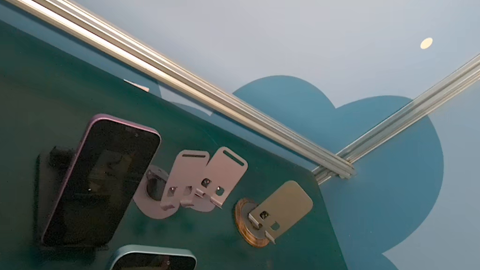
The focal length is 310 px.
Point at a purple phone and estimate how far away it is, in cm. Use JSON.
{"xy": [119, 145], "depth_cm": 29.6}
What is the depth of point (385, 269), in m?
0.74
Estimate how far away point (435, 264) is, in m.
0.67
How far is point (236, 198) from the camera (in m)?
0.59
